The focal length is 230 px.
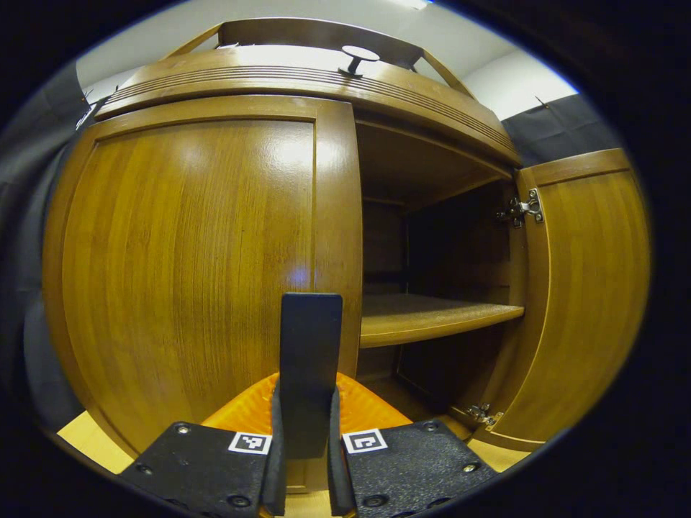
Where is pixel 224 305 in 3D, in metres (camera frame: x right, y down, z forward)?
(-0.071, 0.032, 0.121)

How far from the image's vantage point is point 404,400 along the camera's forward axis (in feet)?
1.41

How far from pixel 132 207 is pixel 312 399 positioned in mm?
182

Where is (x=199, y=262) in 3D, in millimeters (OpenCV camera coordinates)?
(-87, 2, 118)

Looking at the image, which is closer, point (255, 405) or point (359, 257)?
point (255, 405)

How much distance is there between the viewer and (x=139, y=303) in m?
0.10

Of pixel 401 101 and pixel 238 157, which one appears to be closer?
pixel 238 157

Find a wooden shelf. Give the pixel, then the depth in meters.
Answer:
(436, 320), 0.232 meters

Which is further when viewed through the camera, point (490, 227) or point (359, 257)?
point (490, 227)

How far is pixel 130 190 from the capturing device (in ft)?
0.33

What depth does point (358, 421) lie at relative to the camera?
77 millimetres

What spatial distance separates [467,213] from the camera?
0.36 m

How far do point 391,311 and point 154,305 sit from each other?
26.8 centimetres

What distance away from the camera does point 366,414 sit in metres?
0.08

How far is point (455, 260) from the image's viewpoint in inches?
15.74

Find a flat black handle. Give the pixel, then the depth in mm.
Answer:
(309, 345), 111 mm

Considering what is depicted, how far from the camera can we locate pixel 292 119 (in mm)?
146

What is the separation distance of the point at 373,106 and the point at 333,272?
7.17 inches

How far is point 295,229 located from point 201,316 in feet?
0.28
